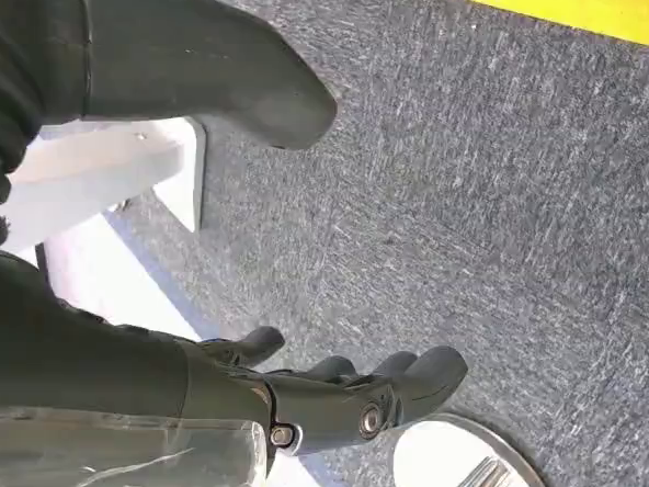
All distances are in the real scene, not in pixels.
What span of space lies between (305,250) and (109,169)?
1.645 feet

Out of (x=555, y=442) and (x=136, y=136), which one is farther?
(x=136, y=136)

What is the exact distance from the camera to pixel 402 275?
0.799m

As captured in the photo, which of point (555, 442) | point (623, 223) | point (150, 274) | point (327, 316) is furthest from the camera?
point (150, 274)

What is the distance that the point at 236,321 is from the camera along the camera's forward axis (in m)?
1.276

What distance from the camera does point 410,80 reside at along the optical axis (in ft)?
2.270

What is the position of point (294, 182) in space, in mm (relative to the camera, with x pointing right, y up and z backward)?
(-60, 122, -951)

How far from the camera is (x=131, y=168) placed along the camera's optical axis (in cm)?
112.8

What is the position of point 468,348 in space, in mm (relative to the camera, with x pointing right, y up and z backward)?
(224, -163, -732)

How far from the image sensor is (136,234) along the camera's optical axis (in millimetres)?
1639

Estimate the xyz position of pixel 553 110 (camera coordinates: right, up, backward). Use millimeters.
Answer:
(270, 157, -551)

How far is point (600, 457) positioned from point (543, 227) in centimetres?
31.5

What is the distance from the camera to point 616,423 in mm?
585

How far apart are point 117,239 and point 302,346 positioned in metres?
1.036

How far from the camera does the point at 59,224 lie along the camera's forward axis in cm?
106.3

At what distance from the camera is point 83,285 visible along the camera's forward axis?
2.295 metres

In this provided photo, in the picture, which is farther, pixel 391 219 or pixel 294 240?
pixel 294 240

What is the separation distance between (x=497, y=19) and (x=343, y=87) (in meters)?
0.283

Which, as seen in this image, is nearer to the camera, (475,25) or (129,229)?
(475,25)

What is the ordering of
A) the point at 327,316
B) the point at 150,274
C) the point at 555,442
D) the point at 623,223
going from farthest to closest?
the point at 150,274 → the point at 327,316 → the point at 555,442 → the point at 623,223

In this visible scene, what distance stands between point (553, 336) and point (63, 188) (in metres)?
0.989

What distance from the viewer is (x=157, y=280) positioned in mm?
1608

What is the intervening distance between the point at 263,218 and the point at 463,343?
1.713 ft
